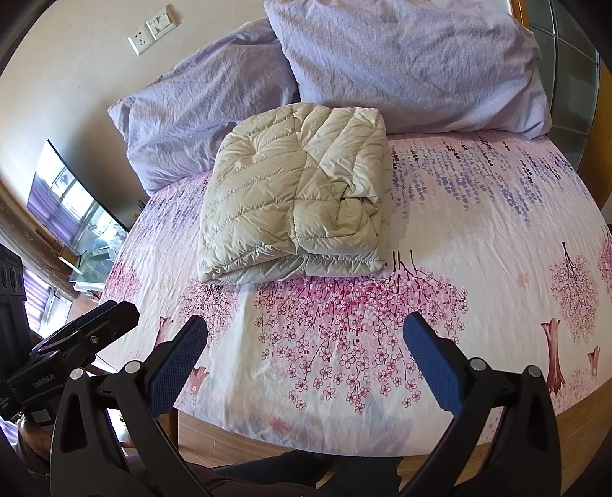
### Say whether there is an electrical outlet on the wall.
Yes, there is.

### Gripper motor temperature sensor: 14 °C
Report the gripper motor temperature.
14 °C

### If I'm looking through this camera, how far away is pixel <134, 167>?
56.7 centimetres.

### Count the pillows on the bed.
Two pillows.

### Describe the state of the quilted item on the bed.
It is folded into a compact bundle.

